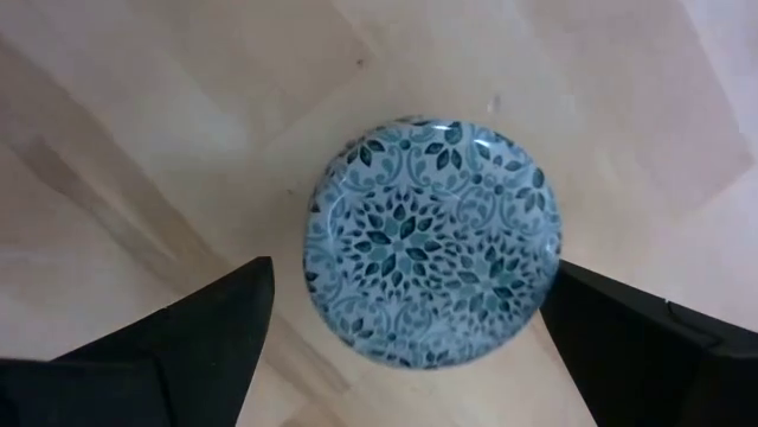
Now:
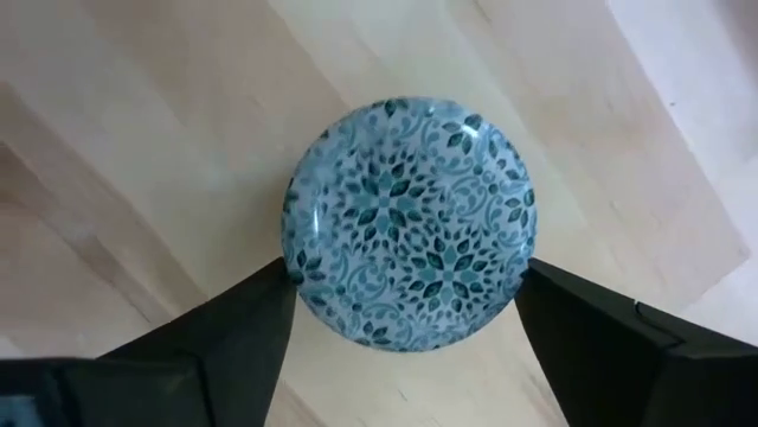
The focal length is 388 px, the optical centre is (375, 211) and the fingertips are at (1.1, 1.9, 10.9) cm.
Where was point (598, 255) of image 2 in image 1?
[600, 166]
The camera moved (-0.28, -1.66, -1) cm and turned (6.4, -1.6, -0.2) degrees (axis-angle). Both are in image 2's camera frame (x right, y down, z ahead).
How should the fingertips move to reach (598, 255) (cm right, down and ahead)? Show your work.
Same point in image 1: (600, 166)
Lens distortion: small
With the camera's turn undone = (600, 166) rotated by (-6.4, 1.6, 0.2) degrees = (613, 210)
Shift in y = 210 - 255 = -45 px
Pixels from centre = 210 - 211 = -1 px
Depth = (focal length * move down - pixels from centre * move ahead) / shift = (388 * (-1.66) - (-1) * (-1)) / (-45) = (-644.08 - 1) / (-45) = -645.08 / (-45) = 14.3 cm
Right of the camera = (x - centre x) * depth / focal length = (598 - 375) * 14.3 / 388 = 8.2 cm
Down from the camera = (y - centre y) * depth / focal length = (255 - 211) * 14.3 / 388 = 1.6 cm
Offset = (right, down, depth) - fingertips = (8.2, 1.6, 14.3) - (1.1, 1.9, 10.9) = (7.1, -0.3, 3.4) cm
Would the fingertips close on that exact spot? no
